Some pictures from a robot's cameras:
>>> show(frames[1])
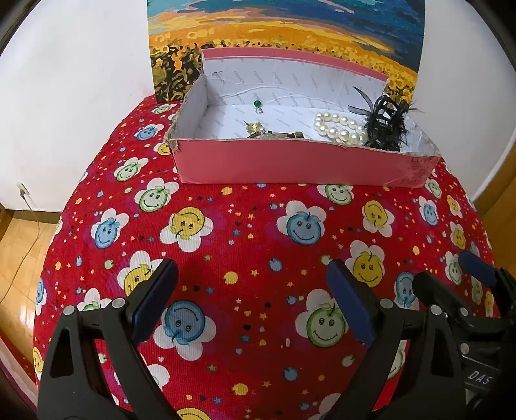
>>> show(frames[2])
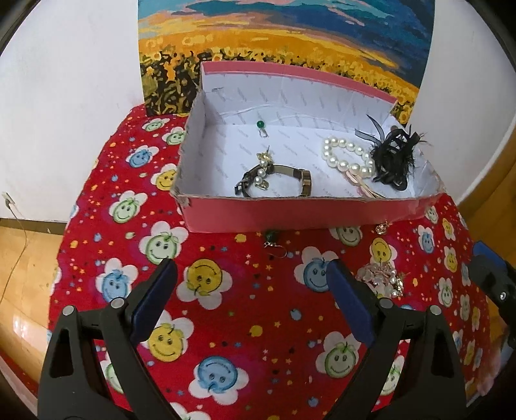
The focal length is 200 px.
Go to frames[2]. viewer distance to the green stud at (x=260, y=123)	24.8 centimetres
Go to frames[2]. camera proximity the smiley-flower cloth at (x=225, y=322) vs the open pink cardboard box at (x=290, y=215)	the smiley-flower cloth
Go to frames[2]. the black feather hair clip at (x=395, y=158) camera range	18.3 centimetres
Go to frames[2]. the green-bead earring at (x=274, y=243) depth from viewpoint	15.8 centimetres
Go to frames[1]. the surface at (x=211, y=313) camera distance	10.9 centimetres
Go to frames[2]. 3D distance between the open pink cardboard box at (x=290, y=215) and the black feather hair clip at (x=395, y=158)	15.7 centimetres
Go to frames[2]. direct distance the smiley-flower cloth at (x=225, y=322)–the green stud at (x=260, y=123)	23.0 centimetres
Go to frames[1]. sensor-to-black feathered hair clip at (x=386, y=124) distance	18.3 centimetres
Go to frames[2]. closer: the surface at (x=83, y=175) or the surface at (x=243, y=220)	the surface at (x=243, y=220)
